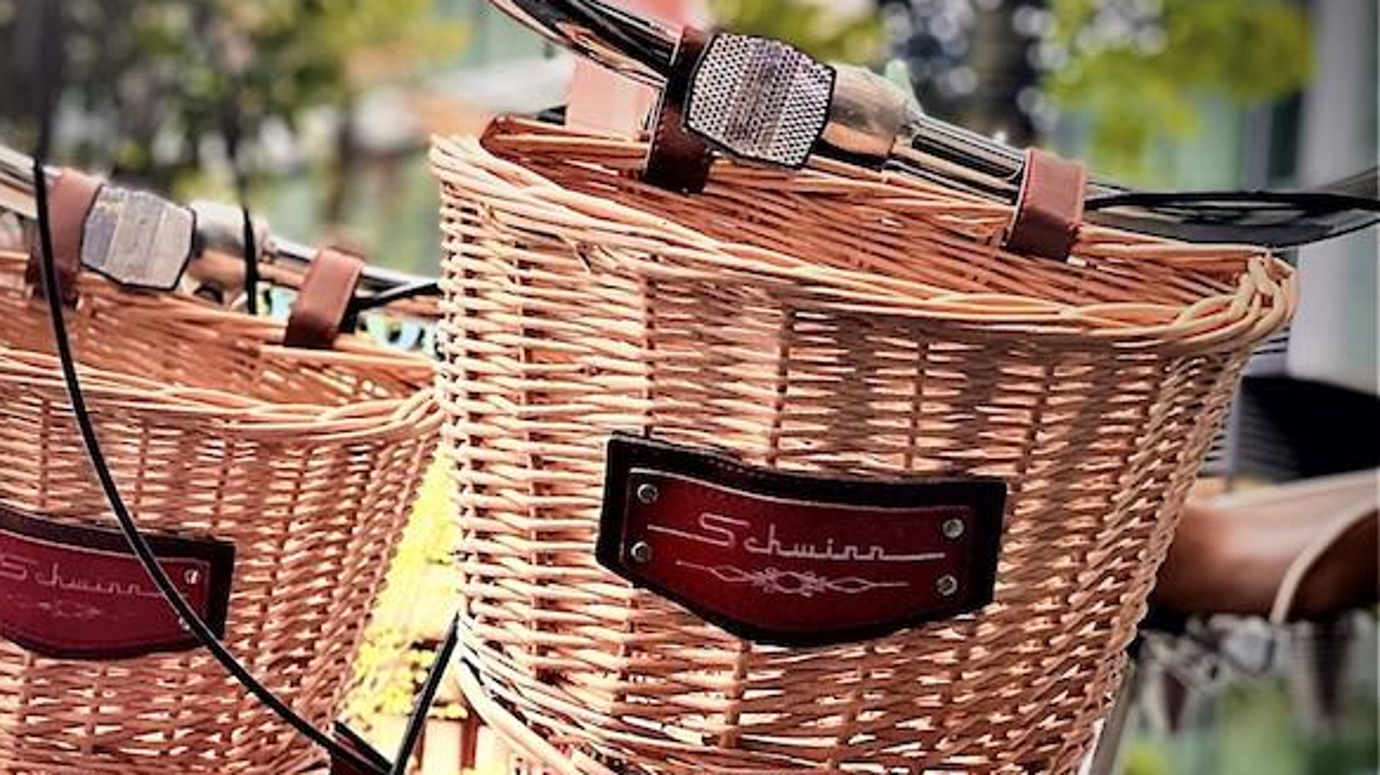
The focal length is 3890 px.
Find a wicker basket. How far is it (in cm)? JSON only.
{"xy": [816, 393], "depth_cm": 149.5}
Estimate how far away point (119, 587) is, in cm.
170.7
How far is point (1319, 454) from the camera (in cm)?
221.1
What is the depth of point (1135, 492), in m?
1.538
